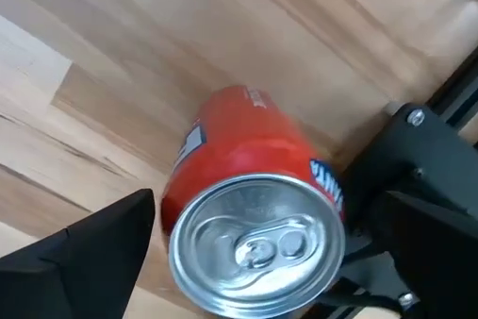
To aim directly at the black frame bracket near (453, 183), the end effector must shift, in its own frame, down.
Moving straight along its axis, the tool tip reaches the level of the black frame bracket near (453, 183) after 8.8 cm.
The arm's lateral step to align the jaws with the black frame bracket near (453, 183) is 12.9 cm right.
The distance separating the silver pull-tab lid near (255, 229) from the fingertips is 1.5 cm.
